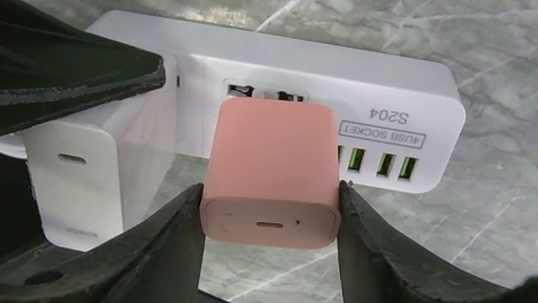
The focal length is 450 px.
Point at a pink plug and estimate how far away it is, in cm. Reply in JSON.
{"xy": [272, 171], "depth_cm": 13.5}
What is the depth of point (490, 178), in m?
0.223
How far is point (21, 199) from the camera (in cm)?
16.5
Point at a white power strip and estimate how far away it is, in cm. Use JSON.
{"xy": [397, 103], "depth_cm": 17.1}
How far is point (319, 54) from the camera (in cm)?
18.2
